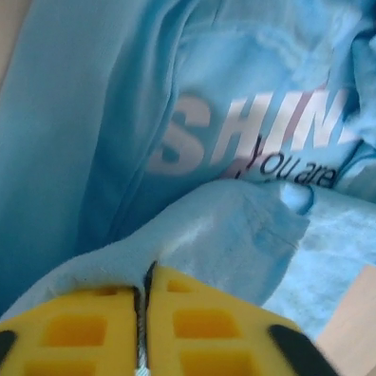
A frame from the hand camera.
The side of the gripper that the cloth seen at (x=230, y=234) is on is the right.
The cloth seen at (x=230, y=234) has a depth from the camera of 6.3 inches.
